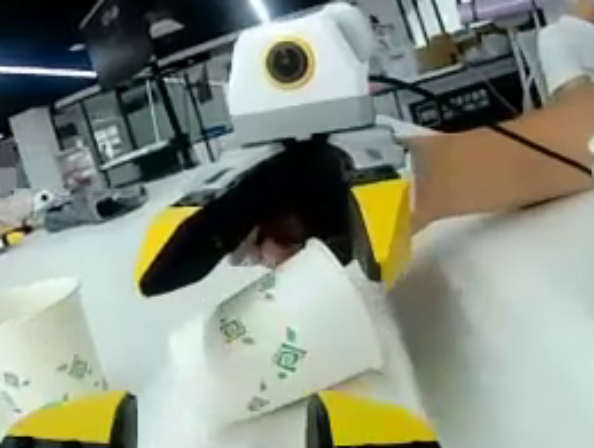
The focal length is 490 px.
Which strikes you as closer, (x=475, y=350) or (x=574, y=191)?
(x=475, y=350)

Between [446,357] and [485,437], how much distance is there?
6.2 cm

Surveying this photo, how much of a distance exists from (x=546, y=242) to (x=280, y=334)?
7.99 inches

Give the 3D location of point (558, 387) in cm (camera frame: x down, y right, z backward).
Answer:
(6.6, 10.5, -16.6)

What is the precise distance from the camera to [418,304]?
10.94 inches

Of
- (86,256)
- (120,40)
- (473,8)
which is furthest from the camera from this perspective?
(473,8)

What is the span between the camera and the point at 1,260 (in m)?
0.928

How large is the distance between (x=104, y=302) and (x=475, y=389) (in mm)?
383

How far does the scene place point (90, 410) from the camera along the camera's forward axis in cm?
9.4

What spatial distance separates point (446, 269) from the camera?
30.7cm

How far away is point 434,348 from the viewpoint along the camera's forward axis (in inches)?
8.99

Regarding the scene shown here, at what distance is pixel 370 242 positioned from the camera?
0.534ft

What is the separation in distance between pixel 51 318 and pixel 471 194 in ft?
0.919

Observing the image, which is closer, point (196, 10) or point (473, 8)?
point (473, 8)

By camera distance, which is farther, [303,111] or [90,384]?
[303,111]

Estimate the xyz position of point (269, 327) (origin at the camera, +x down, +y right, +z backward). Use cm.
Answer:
(4.0, -1.0, -18.5)

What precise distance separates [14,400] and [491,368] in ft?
0.755

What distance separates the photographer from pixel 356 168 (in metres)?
0.208

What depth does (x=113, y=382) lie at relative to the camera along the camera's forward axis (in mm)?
284

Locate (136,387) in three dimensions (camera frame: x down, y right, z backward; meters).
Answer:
(0.101, -0.094, -0.272)

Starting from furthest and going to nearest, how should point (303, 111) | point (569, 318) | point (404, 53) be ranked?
point (404, 53) → point (303, 111) → point (569, 318)

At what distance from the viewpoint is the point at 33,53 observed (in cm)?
485.7

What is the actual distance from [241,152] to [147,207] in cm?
86.4
